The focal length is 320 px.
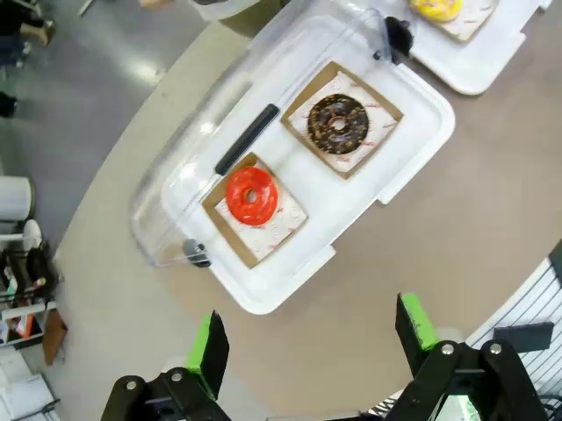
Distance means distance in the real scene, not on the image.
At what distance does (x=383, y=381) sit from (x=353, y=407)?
74 mm

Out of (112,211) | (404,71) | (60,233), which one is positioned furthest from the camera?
(60,233)

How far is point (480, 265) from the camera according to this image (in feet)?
1.34

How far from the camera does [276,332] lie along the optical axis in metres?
0.52

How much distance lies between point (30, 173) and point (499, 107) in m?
3.25

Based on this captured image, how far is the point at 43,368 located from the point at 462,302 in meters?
3.52

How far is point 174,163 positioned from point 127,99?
70.19 inches

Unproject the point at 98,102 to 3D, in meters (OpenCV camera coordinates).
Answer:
(-1.275, -0.793, 1.903)

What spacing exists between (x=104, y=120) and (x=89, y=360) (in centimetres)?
178.2

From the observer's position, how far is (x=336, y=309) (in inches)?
19.06

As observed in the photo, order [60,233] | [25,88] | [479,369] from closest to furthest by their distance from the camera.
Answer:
[479,369], [60,233], [25,88]

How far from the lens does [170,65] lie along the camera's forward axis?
168.0 cm

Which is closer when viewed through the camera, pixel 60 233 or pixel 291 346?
pixel 291 346

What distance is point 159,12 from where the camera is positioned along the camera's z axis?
174.4 centimetres

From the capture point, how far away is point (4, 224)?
7.381 ft

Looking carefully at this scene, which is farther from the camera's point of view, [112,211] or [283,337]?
[112,211]

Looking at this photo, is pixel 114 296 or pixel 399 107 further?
pixel 114 296

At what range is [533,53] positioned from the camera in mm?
361

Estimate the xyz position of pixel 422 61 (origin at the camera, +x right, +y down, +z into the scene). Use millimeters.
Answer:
(216, -231, 410)

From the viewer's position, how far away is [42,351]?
7.372ft

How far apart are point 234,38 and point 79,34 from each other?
253.1cm

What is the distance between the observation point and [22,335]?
1.97m

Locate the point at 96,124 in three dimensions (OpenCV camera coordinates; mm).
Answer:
(-1275, -629, 1904)
